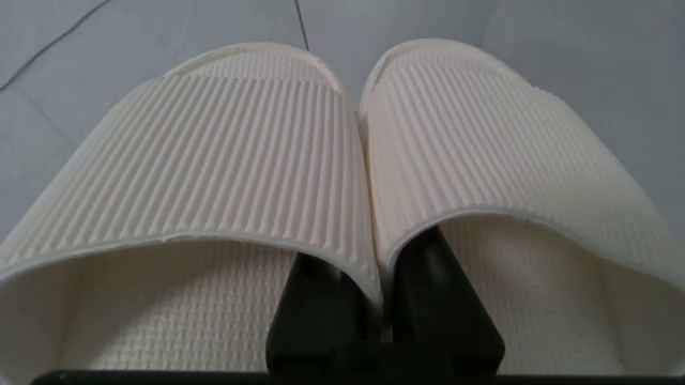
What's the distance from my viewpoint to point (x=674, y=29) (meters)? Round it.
0.34 meters
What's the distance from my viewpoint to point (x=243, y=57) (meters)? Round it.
0.15 meters
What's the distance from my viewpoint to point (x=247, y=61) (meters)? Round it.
0.15 meters
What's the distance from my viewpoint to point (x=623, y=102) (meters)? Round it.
0.33 meters
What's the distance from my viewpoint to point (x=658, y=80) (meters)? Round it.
0.33 meters
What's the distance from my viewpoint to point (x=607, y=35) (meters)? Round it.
0.34 meters
